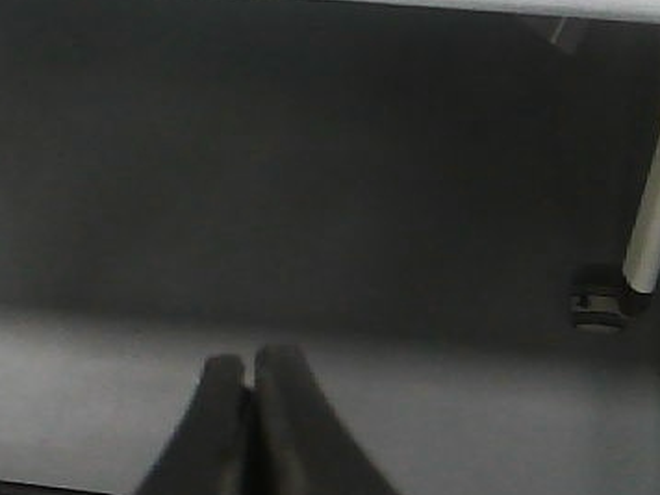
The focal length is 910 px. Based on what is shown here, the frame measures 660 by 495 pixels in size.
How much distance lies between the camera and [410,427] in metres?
1.073

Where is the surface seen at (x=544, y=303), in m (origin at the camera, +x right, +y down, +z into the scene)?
(0.248, 0.063, 1.106)

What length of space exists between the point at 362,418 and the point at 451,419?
0.100 m

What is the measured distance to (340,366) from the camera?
3.568 feet

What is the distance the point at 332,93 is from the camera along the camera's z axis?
115.4 cm

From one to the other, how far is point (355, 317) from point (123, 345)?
278 millimetres

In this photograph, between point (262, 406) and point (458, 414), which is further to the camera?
point (458, 414)

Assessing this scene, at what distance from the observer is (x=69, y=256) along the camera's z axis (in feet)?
3.609

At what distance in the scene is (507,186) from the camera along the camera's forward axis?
3.720 ft

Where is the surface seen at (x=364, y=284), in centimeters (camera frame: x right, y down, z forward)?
(4.0, 4.4, 110.8)

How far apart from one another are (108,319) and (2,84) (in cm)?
33.6

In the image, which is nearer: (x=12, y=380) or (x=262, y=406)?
(x=262, y=406)

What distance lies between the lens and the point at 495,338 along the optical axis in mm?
1097

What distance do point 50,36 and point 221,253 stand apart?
1.188 ft

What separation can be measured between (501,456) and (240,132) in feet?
1.602

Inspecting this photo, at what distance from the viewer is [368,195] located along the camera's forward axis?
44.54 inches

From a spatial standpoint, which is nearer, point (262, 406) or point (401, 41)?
point (262, 406)

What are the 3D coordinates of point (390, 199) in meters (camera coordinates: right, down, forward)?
(0.074, -0.060, 1.131)

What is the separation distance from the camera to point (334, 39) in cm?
116.7

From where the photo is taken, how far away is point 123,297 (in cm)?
109.7

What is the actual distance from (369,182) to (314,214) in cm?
7.9
